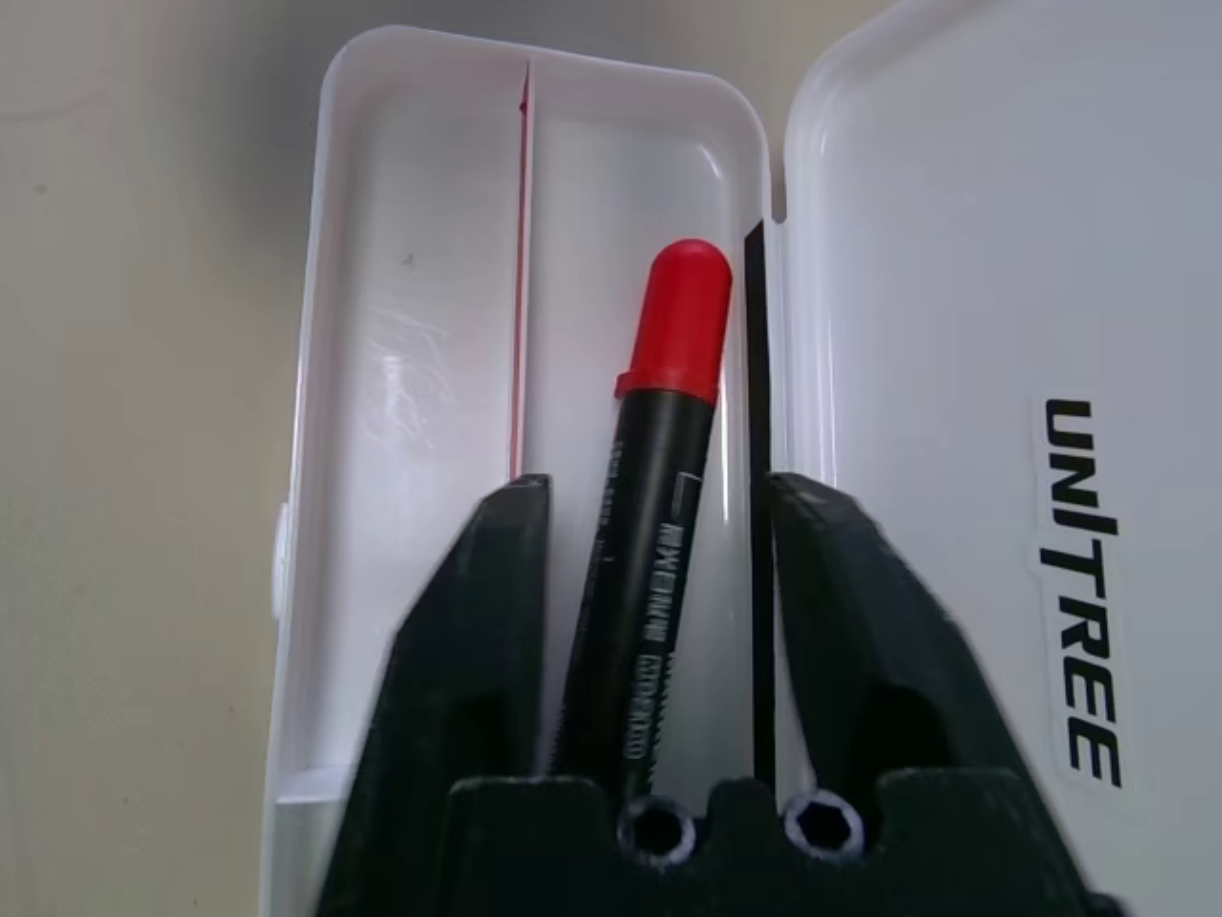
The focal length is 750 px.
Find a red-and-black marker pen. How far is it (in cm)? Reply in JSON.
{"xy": [650, 497], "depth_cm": 12.6}
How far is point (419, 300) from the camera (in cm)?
14.4
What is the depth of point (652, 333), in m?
0.14
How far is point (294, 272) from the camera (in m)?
0.14
